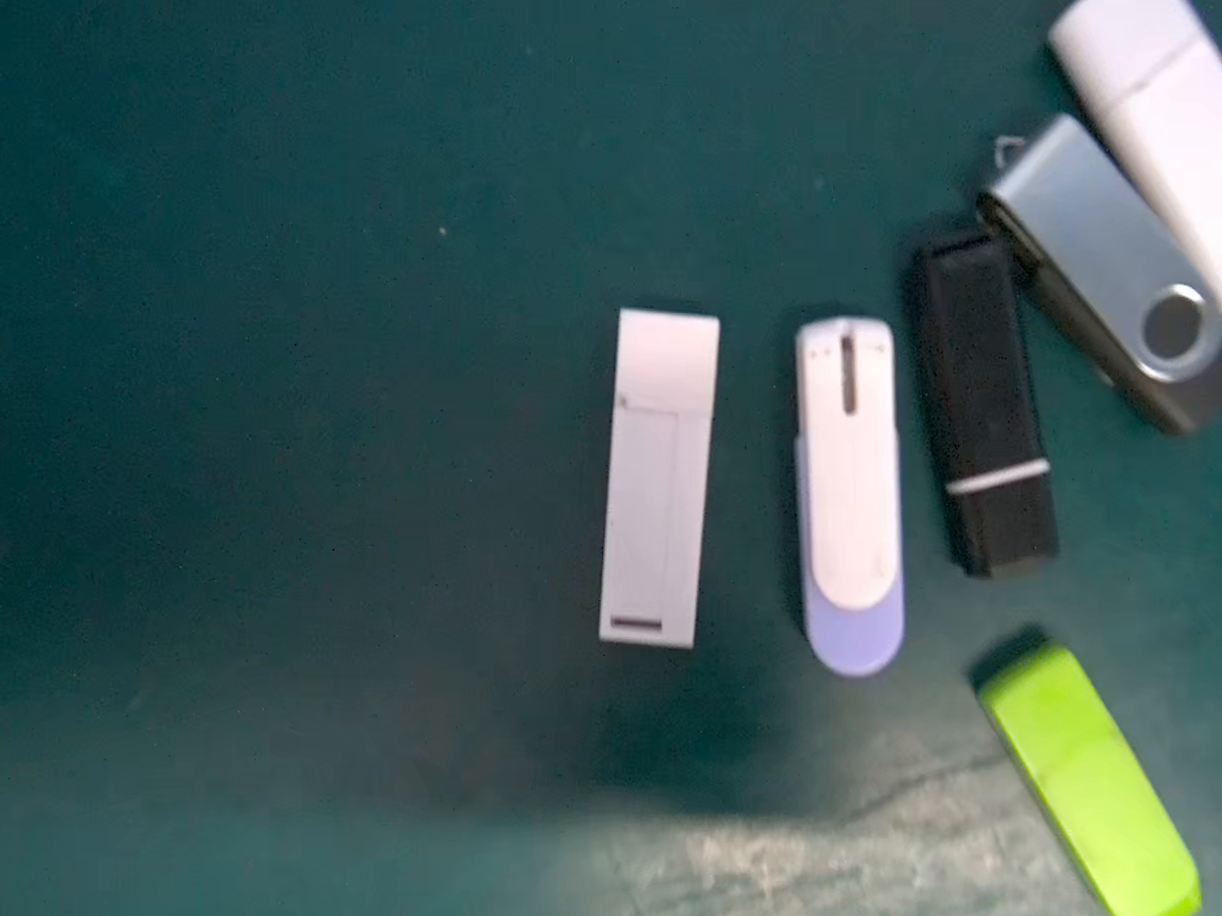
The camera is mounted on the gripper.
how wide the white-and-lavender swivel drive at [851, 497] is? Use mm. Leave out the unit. 19
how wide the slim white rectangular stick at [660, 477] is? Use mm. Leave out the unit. 18
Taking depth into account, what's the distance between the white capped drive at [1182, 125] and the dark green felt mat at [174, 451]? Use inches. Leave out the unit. 7.6
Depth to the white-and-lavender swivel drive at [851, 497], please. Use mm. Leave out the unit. 124
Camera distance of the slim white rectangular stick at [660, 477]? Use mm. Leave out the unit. 127
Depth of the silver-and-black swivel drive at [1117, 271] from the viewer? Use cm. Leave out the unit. 11.7
